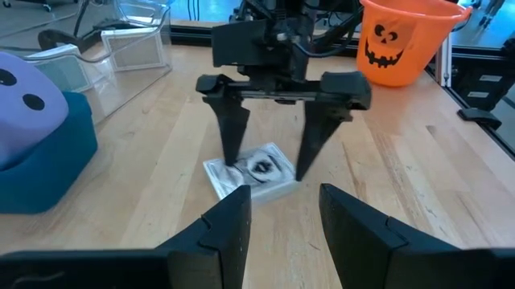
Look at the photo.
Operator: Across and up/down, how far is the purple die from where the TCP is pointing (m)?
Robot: Move 0.213 meters to the left and 0.015 meters up to align with the purple die.
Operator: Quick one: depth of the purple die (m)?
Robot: It's roughly 0.231 meters from the lens.
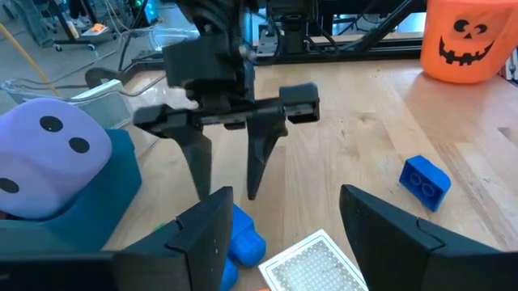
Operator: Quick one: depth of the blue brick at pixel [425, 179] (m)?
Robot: It's roughly 0.254 meters from the lens.
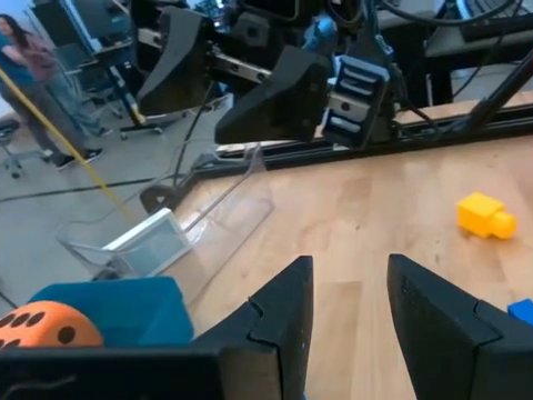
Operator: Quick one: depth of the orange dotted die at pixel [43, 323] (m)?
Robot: It's roughly 0.325 meters from the lens.
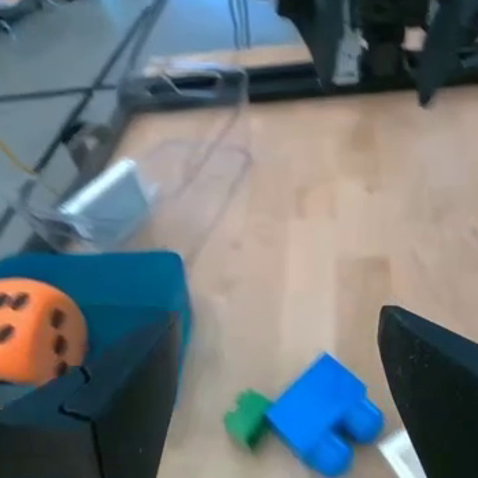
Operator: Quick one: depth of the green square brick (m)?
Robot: It's roughly 0.298 meters from the lens.
